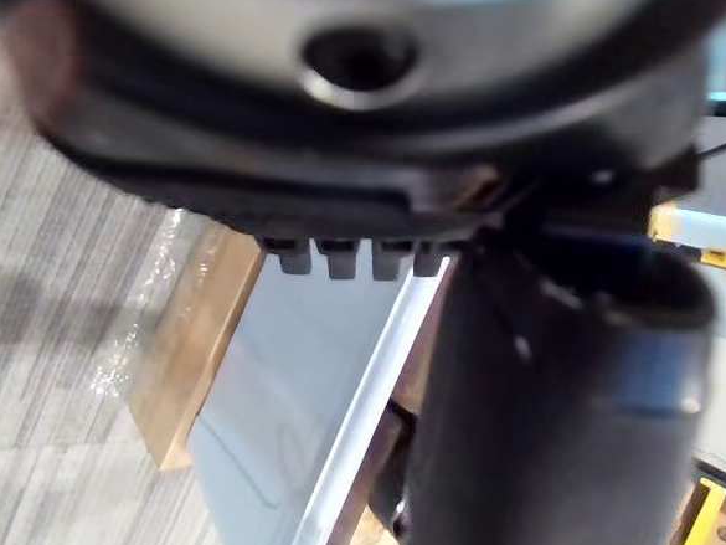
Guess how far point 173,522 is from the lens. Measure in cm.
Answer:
~97.5 cm
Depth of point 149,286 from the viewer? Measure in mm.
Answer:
~735 mm
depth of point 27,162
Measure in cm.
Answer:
~56.1 cm
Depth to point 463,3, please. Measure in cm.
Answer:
~4.3 cm
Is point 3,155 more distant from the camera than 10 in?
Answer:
Yes
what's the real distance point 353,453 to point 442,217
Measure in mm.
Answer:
~347 mm
